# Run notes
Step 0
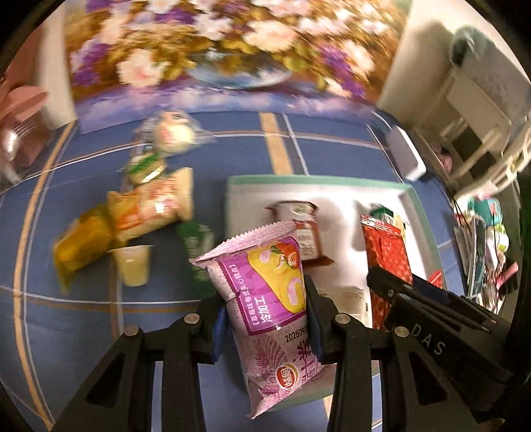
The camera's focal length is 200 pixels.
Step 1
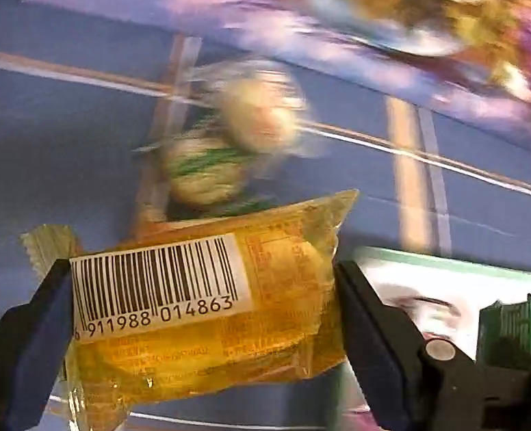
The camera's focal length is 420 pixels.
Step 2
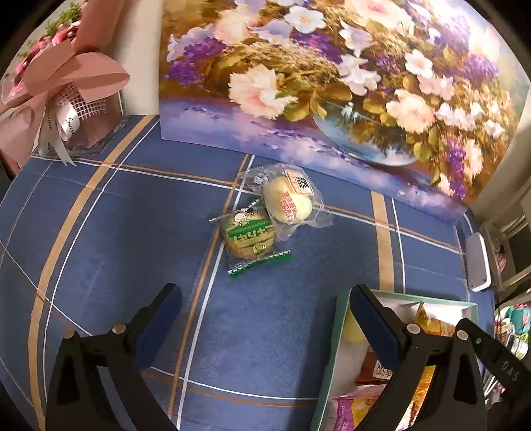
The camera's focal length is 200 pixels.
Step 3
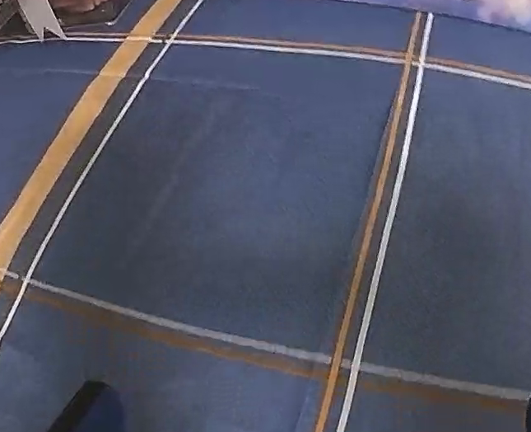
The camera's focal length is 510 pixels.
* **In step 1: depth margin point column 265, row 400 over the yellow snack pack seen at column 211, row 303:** 14cm
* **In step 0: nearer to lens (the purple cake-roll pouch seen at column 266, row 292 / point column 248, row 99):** The purple cake-roll pouch seen at column 266, row 292
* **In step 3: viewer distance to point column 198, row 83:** 36cm
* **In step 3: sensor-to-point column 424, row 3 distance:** 38cm
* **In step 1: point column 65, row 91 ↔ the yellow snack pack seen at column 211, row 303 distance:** 25cm
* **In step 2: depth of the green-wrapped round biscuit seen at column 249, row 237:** 20cm
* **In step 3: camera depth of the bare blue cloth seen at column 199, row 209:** 30cm
